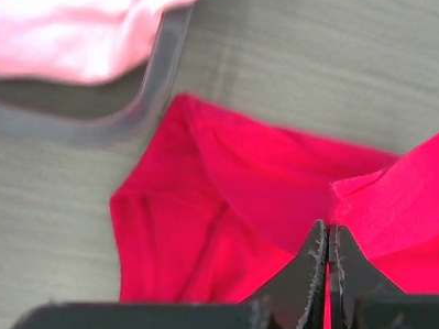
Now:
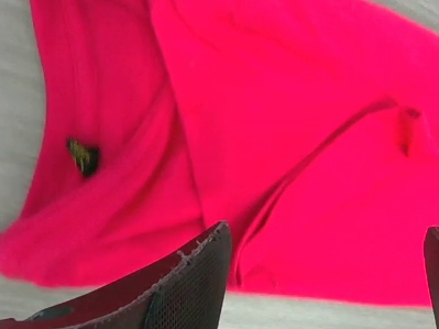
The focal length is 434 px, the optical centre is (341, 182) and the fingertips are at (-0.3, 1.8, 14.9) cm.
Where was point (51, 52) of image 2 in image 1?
[124, 241]
